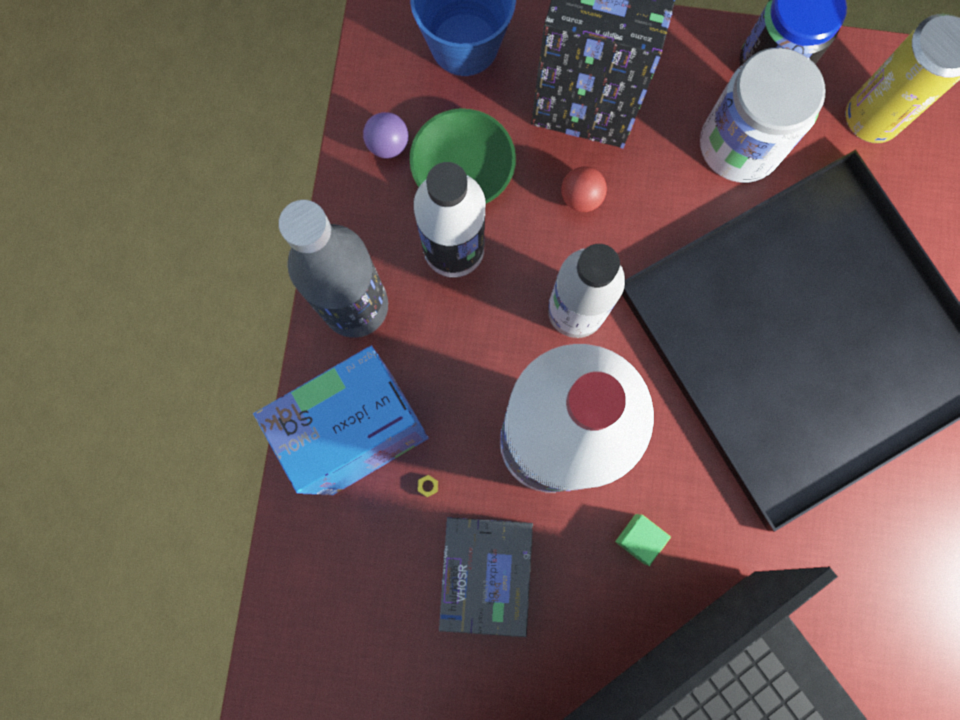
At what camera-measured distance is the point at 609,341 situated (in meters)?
0.772

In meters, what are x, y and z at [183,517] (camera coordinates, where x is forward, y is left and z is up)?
(1.540, 0.525, -0.279)

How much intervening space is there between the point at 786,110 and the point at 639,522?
1.151ft

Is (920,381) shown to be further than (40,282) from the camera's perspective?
No

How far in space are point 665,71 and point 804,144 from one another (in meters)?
0.145

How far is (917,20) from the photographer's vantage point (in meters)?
1.694

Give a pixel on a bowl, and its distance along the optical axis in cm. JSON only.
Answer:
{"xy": [466, 148], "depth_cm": 79.8}

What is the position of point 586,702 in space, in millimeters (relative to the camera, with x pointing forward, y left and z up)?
(712, -87, -280)

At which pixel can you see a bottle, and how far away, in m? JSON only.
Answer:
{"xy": [586, 290], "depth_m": 0.647}

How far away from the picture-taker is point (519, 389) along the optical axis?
524mm

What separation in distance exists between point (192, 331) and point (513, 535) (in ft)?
3.462

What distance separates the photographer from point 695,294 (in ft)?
2.547

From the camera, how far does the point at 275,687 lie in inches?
28.55

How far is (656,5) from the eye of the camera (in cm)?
63.9

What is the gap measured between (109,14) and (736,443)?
5.022 feet

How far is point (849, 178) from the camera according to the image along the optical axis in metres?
0.794

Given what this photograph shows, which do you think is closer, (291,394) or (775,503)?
(291,394)

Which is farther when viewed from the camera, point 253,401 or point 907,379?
point 253,401

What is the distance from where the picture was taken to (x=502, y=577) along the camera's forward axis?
2.343 feet
